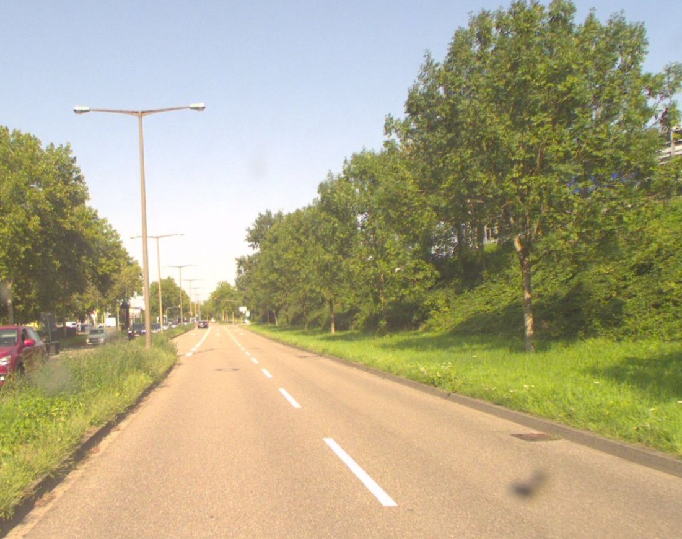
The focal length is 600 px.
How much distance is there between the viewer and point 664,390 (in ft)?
33.9

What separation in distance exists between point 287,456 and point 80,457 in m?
2.35

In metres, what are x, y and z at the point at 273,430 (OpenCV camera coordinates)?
(-1.01, 2.25, 8.38)

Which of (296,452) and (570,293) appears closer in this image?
(296,452)

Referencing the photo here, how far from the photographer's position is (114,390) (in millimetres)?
9691

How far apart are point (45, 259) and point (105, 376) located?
3735cm

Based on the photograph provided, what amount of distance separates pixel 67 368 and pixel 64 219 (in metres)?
32.4

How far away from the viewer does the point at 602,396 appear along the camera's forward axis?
8.86m

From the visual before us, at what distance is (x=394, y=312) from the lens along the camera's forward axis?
40069 millimetres

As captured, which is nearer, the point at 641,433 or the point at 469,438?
the point at 641,433

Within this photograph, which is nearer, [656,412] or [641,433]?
[641,433]

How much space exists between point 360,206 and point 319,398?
1916cm

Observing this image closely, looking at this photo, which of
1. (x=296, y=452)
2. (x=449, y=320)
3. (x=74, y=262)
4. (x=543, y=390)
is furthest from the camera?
(x=74, y=262)

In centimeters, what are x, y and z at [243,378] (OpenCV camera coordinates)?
(-278, 296, 1621)

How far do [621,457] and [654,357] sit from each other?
24.0 feet

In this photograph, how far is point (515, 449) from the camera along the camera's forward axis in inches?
297

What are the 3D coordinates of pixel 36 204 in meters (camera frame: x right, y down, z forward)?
(-19.36, -4.24, 35.33)

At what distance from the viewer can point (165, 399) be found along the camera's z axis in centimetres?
1157

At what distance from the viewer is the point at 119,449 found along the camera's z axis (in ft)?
22.1

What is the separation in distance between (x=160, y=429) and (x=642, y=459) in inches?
229

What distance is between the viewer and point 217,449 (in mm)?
6980

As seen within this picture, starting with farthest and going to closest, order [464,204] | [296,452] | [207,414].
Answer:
1. [464,204]
2. [207,414]
3. [296,452]

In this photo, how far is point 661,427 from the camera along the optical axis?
7.31 meters
